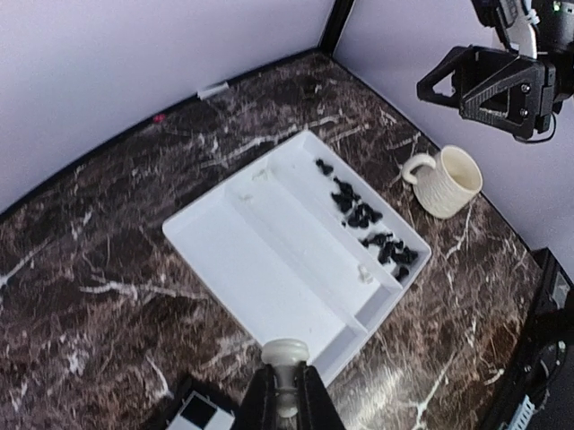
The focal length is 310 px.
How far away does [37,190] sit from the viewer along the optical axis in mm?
365

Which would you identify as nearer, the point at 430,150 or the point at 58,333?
the point at 58,333

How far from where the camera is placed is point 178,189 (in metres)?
0.41

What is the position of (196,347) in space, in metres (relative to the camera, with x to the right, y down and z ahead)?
(-0.096, 0.152, 0.327)

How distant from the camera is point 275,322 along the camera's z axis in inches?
14.07

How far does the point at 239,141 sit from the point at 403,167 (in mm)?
270

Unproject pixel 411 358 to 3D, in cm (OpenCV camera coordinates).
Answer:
(18.1, 19.6, 36.6)

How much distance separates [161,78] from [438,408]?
0.65 metres

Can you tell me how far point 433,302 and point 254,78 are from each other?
1.643 feet

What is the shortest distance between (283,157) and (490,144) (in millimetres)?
447

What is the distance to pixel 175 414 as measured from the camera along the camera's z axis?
0.896 feet

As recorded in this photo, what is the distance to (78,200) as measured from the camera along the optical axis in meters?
0.37

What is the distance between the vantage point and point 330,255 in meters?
0.41

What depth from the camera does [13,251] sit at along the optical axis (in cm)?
31.8

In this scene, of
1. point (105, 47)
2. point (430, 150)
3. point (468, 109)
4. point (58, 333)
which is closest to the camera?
point (468, 109)

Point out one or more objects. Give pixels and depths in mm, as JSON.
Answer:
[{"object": "white chessman", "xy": [285, 351], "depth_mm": 90}]

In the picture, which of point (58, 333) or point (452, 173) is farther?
point (452, 173)

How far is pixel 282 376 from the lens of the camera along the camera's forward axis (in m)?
0.09
